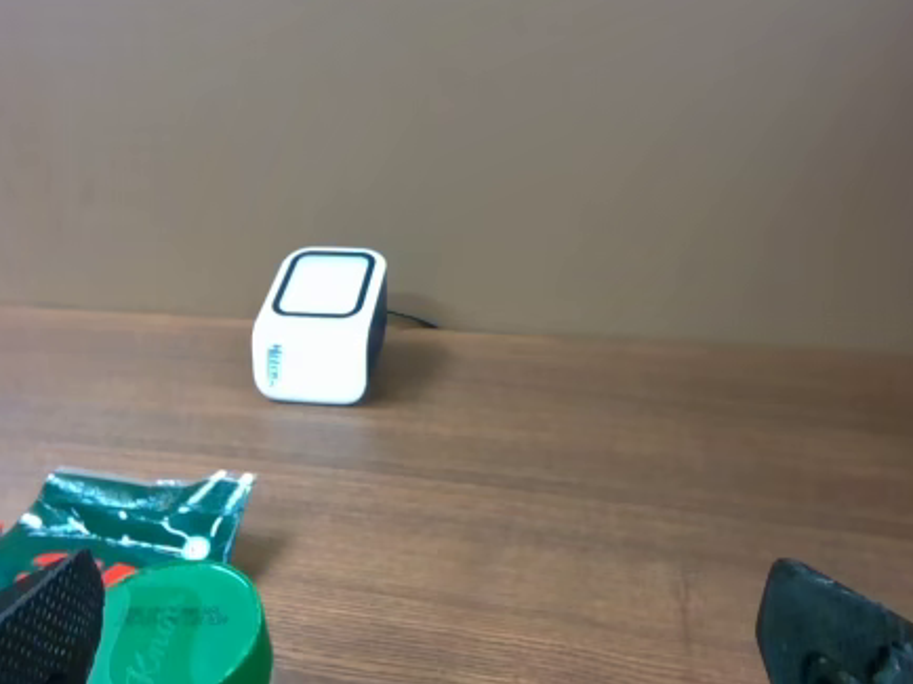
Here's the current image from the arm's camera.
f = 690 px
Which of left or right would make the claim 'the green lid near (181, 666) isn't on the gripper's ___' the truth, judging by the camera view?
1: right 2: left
1
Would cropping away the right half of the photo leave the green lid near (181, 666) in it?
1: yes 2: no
1
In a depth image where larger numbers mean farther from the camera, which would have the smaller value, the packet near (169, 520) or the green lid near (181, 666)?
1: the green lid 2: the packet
1
